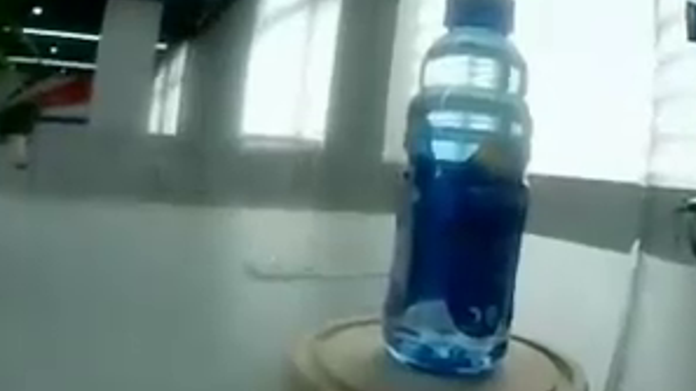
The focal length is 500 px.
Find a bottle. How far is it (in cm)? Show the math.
Position in the image: (448, 310)
Opposite edges: (405, 173), (526, 188)
Apparent size = √((526 − 405)² + (188 − 173)²) = 122 px
Physical size ≈ 6.3 cm
Distance from the camera = focal length × physical size / apparent size = 500 × 6.3 / 122 = 25.8 cm
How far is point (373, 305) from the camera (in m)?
0.457
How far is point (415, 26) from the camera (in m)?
2.324
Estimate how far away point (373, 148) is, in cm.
251.8
